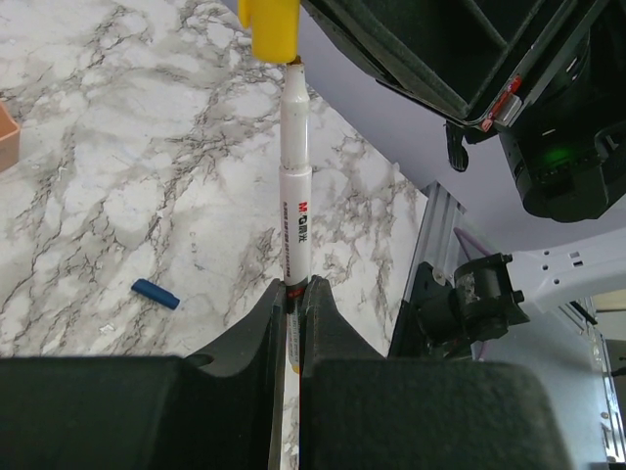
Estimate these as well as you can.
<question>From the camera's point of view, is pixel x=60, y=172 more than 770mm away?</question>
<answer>No.</answer>
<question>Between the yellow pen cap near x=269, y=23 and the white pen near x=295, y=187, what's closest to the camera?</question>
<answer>The yellow pen cap.</answer>
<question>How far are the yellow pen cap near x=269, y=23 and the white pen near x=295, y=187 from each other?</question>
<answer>Roughly 43mm.</answer>
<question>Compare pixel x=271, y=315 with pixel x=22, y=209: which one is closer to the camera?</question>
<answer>Pixel x=271, y=315.</answer>
